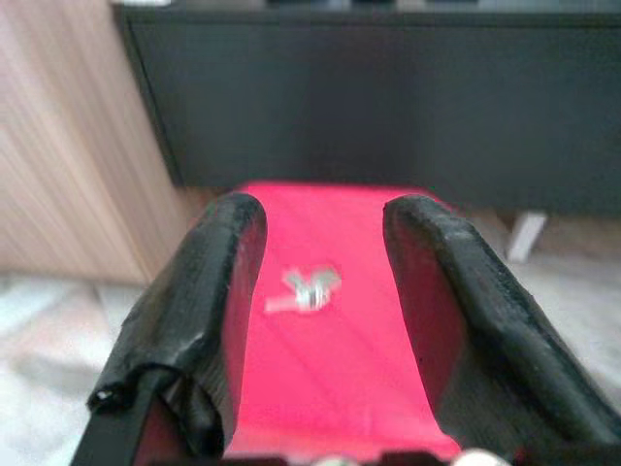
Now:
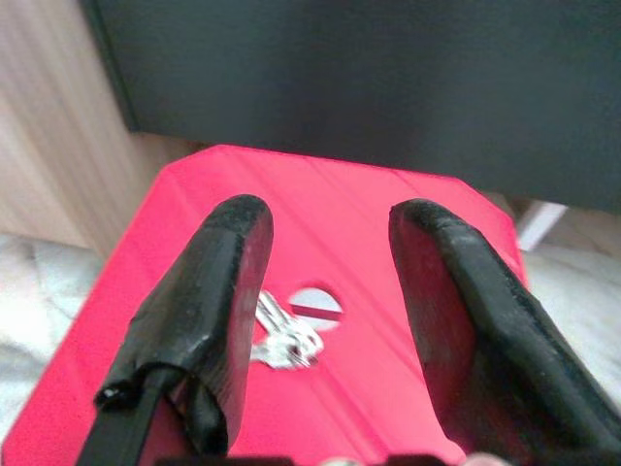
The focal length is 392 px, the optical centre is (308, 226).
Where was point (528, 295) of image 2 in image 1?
on the gripper
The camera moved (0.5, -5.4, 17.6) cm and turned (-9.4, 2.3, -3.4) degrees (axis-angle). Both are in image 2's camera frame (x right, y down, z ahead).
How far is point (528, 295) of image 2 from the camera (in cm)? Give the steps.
Same point in image 1: it moves with the camera, so can't triangulate
Depth by eye ≈ 6.1 cm
